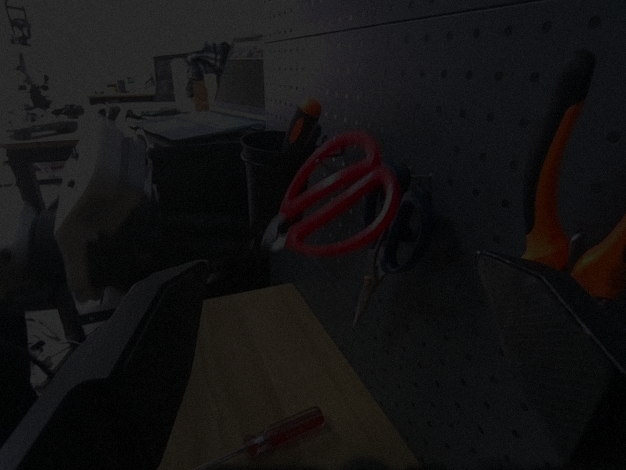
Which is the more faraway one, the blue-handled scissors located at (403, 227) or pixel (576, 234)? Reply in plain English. Out of the blue-handled scissors located at (403, 227) and pixel (576, 234), the one further from the camera is the blue-handled scissors located at (403, 227).
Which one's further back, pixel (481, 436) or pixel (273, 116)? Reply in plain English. Given pixel (481, 436) and pixel (273, 116), the farther one from the lens is pixel (273, 116).
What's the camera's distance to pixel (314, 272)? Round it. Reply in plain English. The range from the camera to pixel (314, 272) is 58 cm.
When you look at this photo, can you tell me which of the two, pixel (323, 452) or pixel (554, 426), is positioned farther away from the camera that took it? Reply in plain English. Checking pixel (323, 452) against pixel (554, 426), the farther from the camera turns out to be pixel (323, 452).
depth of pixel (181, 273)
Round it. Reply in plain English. Pixel (181, 273) has a depth from the camera of 9 cm.
